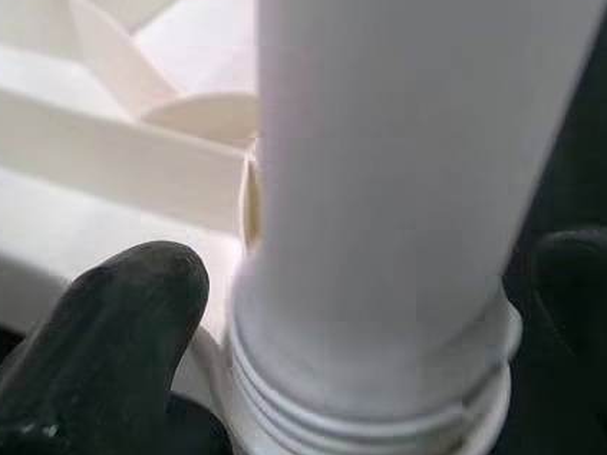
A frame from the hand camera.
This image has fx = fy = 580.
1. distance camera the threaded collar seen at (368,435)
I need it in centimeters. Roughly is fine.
8 centimeters.
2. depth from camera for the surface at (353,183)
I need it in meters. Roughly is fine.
0.06 meters.
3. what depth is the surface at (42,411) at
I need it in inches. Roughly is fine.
2 inches.
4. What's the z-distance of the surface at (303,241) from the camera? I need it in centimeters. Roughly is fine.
7 centimeters.
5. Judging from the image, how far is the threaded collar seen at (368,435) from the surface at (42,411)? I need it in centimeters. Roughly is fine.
4 centimeters.
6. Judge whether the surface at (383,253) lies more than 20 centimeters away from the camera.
No.
